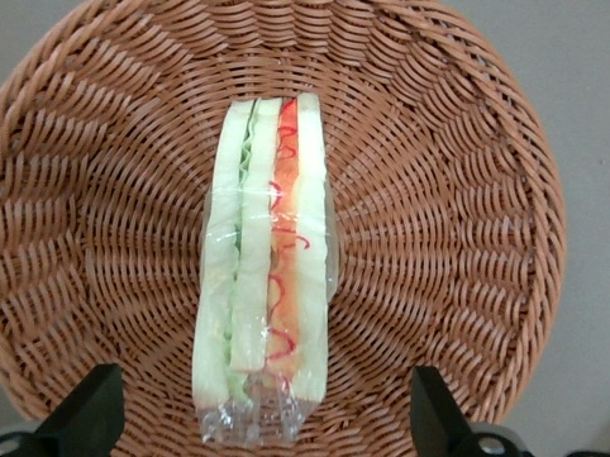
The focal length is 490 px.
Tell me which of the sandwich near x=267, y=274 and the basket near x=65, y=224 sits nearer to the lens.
the sandwich
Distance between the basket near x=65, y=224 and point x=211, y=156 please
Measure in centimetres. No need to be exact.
9 centimeters
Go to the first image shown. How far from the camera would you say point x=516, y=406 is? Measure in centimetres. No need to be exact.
32 centimeters
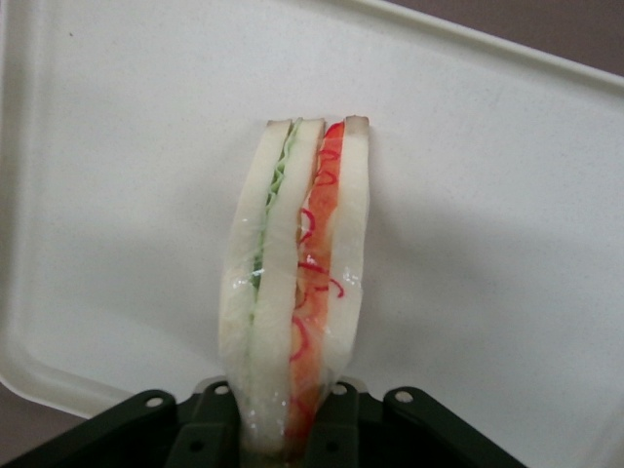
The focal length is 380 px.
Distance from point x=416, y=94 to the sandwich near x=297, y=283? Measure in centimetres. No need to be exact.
12 centimeters
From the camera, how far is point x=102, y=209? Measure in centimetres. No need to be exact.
21 centimeters
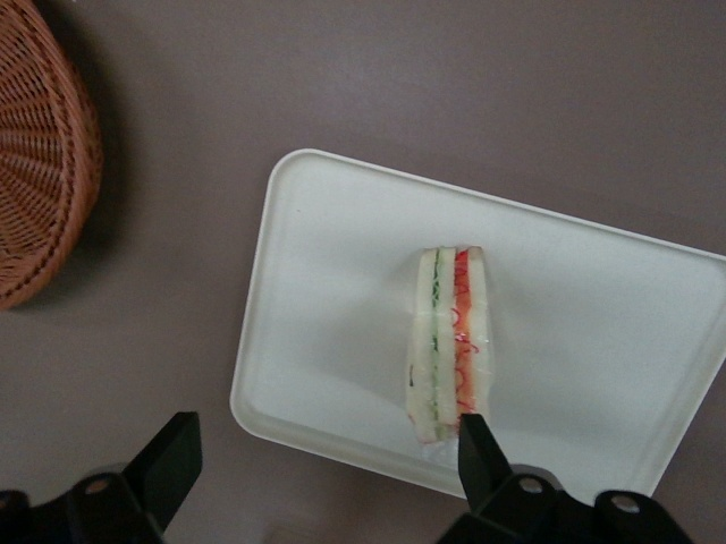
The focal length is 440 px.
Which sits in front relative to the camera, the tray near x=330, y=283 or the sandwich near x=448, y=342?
the sandwich
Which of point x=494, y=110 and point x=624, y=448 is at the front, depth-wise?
point x=494, y=110
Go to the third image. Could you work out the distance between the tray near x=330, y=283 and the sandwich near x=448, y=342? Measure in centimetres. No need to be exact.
11 centimeters
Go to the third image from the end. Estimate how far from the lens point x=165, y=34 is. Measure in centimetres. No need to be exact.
24 centimeters
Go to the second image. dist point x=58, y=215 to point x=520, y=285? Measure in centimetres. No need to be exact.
26 centimeters
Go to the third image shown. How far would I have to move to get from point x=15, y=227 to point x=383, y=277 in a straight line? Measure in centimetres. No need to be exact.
33 centimeters
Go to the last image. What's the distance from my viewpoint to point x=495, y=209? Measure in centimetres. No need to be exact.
34 centimeters
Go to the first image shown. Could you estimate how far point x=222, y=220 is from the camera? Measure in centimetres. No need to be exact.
20 centimeters
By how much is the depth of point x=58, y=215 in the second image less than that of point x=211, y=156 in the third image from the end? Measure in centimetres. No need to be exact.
6 centimeters
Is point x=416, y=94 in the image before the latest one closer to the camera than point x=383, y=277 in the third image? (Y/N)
Y
